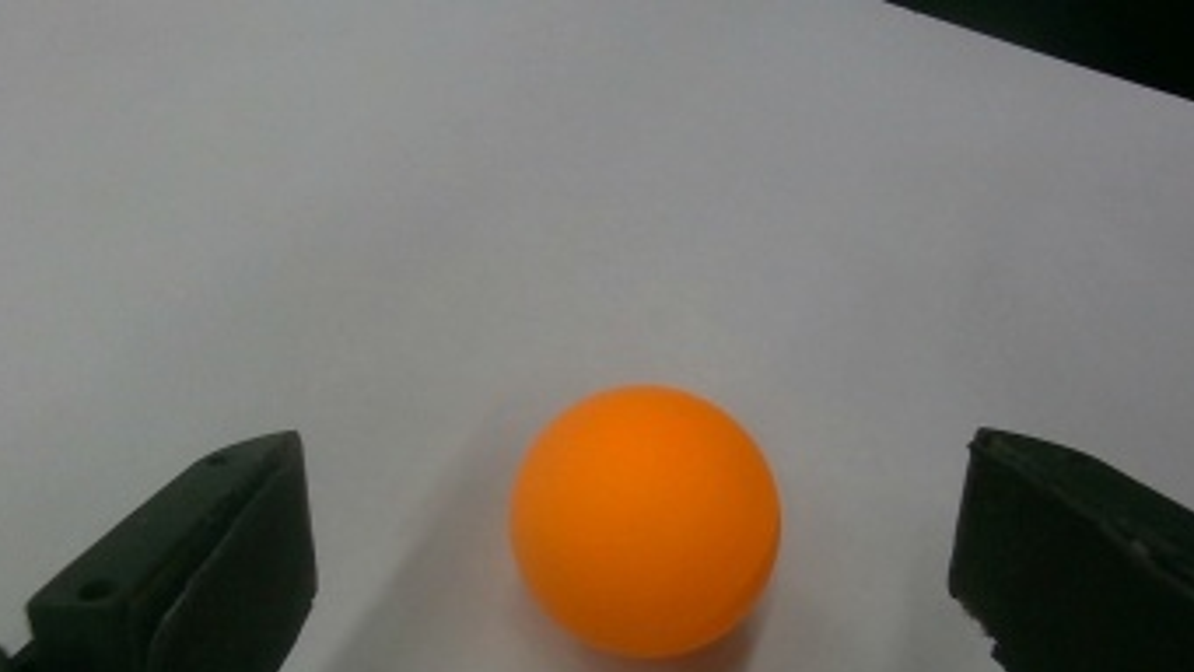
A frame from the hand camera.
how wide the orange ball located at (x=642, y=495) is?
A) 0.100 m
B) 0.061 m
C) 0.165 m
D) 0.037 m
D
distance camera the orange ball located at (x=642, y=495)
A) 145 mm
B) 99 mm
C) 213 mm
B
